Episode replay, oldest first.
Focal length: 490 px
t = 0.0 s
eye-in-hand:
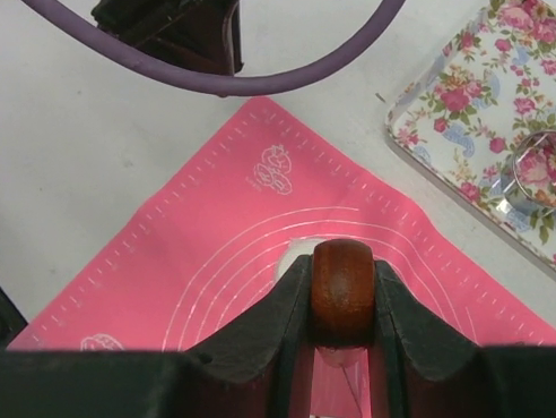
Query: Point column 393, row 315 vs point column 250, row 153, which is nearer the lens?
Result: point column 393, row 315
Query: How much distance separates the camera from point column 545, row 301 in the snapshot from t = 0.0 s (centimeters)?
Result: 37.7
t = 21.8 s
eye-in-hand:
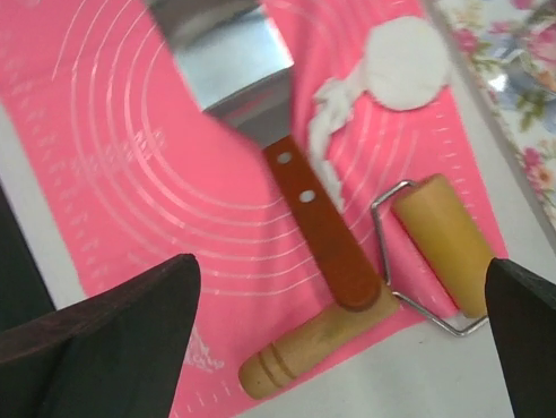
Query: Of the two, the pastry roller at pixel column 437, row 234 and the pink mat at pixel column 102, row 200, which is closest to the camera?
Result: pastry roller
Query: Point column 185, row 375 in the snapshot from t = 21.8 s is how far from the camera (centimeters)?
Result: 35.1
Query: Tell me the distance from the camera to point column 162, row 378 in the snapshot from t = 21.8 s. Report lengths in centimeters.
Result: 12.5
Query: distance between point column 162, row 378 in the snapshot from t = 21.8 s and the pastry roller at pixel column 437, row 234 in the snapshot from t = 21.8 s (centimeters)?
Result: 22.4
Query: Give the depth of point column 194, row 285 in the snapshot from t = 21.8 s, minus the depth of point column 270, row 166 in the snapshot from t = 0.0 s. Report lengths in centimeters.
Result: -28.6
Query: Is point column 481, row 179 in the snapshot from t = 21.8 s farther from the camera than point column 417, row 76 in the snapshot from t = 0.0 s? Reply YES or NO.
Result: NO.
